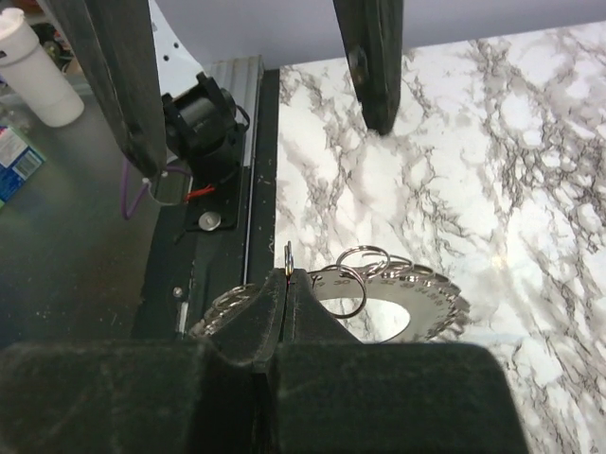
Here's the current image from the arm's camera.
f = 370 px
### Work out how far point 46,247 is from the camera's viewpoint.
about 507 millimetres

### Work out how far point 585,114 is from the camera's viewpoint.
about 507 millimetres

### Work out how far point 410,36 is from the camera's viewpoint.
about 665 millimetres

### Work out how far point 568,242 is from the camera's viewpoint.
about 407 millimetres

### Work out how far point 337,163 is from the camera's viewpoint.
about 521 millimetres

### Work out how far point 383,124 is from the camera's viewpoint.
about 79 millimetres

